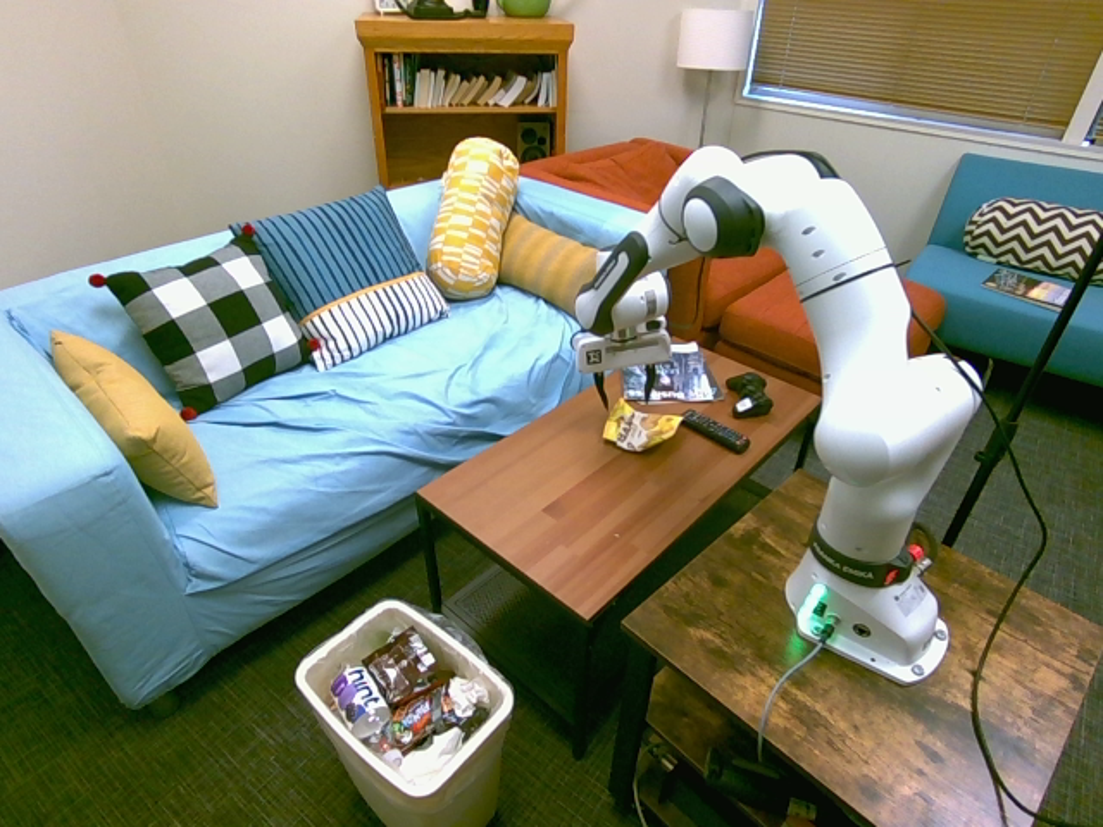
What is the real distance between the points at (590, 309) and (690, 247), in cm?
23.0
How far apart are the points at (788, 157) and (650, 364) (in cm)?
60.2
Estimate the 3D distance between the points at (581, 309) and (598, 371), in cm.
21.9
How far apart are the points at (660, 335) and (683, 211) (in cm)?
41.3
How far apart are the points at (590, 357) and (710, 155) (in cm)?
53.4
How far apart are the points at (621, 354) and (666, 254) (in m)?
0.368
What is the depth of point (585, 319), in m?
1.218
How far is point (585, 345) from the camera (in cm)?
137.7
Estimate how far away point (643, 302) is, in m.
1.219
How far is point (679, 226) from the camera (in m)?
1.005
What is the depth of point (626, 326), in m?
1.231
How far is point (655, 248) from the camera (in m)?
1.050
